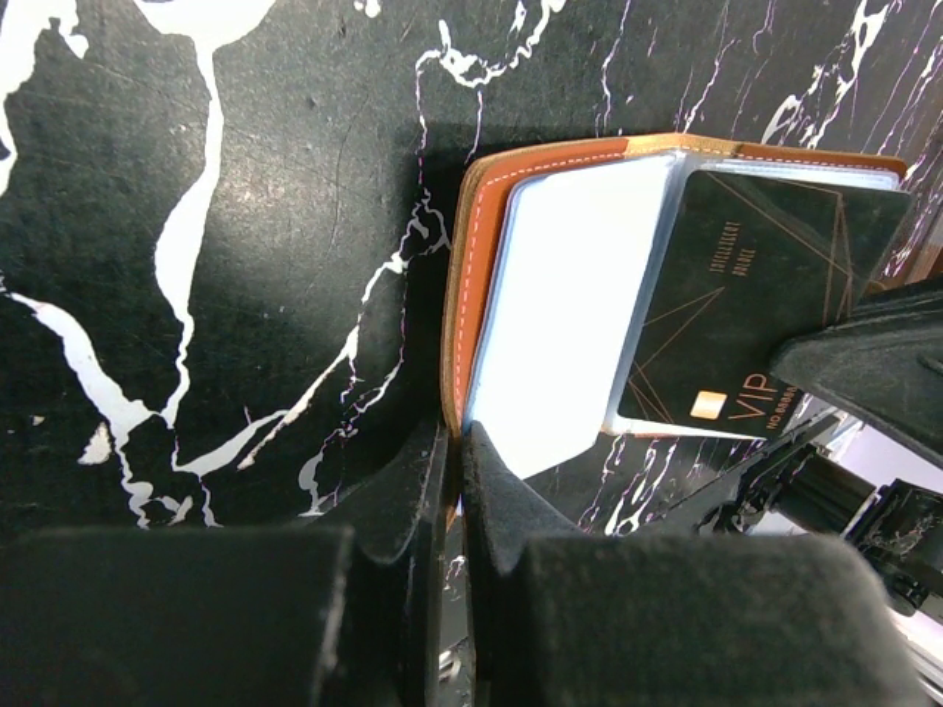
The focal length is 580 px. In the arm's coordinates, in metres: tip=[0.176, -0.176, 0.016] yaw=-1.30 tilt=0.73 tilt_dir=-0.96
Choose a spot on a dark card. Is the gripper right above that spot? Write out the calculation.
Dark card: pixel (771, 258)
Where the gripper would land: (443, 421)
Error right in the picture ≈ 0.088 m
Error up in the picture ≈ 0.032 m
Picture right, in the arm's axes = (cos(yaw), sin(yaw)) = (cos(-1.30), sin(-1.30)) = (0.267, -0.964)
Picture up, in the arm's axes = (-sin(yaw), cos(yaw)) = (0.964, 0.267)
Move = error right × picture right + error up × picture up = 0.088 × (0.267, -0.964) + 0.032 × (0.964, 0.267) = (0.054, -0.076) m
Target = tip + move = (0.176, -0.176) + (0.054, -0.076) = (0.230, -0.252) m
Distance to move = √(0.054² + (-0.076)²) = 0.093 m
Lined up (within 0.02 m)? 0.093 ≥ 0.02, so no
